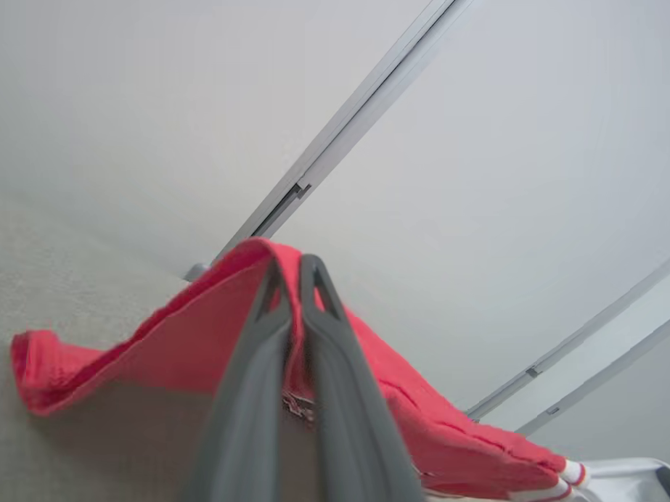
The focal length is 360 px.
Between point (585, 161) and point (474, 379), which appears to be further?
point (474, 379)

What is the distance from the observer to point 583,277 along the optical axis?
1.079 m

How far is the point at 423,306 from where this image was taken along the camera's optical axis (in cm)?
95.8

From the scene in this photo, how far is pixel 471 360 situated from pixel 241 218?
0.873 meters

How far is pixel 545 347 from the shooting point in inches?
48.24

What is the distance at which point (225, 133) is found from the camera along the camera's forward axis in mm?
586

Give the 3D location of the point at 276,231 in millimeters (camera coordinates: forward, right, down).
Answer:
(717, -120, -39)

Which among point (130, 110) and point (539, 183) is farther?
point (539, 183)

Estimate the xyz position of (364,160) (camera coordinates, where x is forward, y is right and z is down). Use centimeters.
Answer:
(69.0, 5.4, -17.5)

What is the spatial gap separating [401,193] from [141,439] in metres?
0.640

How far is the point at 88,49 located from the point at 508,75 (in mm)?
715

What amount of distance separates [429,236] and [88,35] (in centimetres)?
73.5

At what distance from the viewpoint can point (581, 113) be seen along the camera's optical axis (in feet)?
2.534

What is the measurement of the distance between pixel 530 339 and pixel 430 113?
85.8cm

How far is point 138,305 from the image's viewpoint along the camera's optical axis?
1.062 ft

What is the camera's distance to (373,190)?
0.731 meters

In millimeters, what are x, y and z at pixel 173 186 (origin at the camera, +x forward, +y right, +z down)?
(607, -289, -116)

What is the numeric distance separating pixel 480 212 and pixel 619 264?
1.897 feet

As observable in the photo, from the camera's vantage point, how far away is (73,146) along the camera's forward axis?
1.720 ft

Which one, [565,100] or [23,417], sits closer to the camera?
[23,417]

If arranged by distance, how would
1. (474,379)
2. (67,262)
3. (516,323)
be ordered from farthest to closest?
(474,379) > (516,323) > (67,262)

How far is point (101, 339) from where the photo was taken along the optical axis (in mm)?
263

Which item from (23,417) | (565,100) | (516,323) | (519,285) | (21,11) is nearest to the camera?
(23,417)
